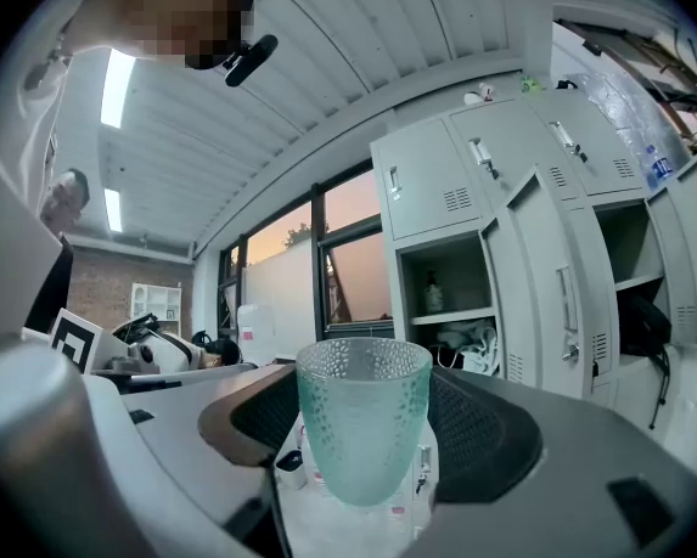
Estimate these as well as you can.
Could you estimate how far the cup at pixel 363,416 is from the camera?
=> 6.7cm
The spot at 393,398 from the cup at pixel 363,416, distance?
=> 1.5cm
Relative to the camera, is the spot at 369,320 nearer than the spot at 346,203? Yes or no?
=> yes
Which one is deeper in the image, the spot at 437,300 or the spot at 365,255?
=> the spot at 365,255
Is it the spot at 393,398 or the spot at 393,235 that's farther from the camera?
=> the spot at 393,235
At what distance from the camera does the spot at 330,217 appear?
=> 179.1cm
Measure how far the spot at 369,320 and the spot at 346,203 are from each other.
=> 110.4cm
